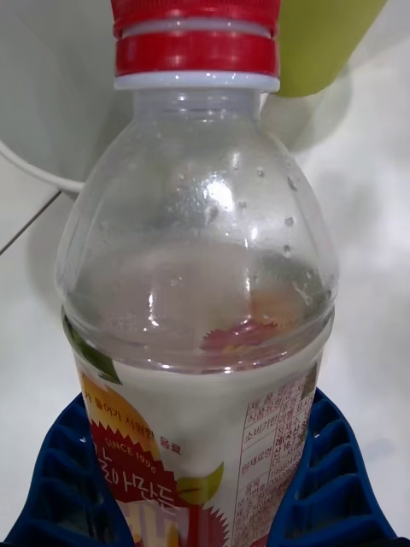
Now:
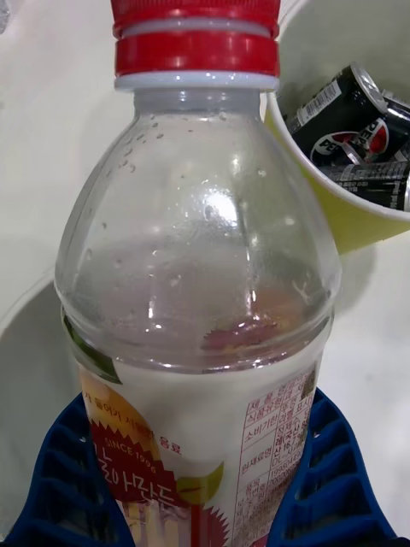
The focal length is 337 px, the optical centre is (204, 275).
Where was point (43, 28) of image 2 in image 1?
out of view
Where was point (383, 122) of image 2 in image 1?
out of view
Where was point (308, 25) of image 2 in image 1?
out of view
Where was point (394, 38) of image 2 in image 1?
out of view
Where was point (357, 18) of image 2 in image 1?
out of view
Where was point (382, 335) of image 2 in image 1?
[355, 163]
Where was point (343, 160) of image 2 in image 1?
out of view
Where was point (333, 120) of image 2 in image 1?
out of view
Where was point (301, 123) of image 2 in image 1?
out of view
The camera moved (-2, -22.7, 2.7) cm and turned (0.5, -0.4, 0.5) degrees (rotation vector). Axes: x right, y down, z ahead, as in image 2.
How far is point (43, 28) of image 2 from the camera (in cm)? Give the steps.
In image 1: out of view, so can't triangulate
Depth by eye ≈ 51.0 cm
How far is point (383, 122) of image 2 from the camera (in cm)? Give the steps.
In image 1: out of view, so can't triangulate
Depth by eye ≈ 31.6 cm
